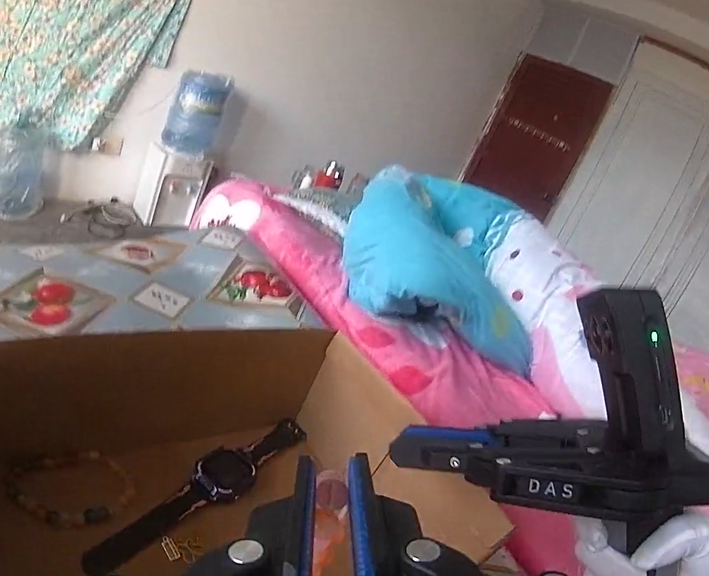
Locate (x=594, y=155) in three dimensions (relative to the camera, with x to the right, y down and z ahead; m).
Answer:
(1.604, -0.961, 2.449)

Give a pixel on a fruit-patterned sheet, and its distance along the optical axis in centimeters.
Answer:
[42,301], 39.3 centimeters

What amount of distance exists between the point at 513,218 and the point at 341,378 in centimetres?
64.7

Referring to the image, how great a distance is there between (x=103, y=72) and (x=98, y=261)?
63.09 inches

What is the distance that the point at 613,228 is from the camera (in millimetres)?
2347

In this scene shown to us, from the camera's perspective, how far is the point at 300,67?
2072 millimetres

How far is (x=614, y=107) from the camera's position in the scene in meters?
2.31

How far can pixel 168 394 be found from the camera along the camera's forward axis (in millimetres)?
283

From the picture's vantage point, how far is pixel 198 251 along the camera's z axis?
2.095 ft

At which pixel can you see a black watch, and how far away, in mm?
(225, 480), 289 mm

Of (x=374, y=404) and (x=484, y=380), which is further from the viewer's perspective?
(x=484, y=380)

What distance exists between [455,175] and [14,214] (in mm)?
2898

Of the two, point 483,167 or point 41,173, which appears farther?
point 483,167

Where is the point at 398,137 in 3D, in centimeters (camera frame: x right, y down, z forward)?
(29.4, -99.7, 268.1)

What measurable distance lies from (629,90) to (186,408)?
3.13 m

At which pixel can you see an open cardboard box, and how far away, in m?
(132, 380), 0.257 m

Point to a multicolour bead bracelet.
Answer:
[70, 491]

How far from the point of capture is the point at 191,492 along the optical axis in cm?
27.2

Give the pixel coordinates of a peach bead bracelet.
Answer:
(329, 501)

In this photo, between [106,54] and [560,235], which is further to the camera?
[560,235]

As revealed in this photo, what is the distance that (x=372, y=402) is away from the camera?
324mm

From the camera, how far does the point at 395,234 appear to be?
23.55 inches
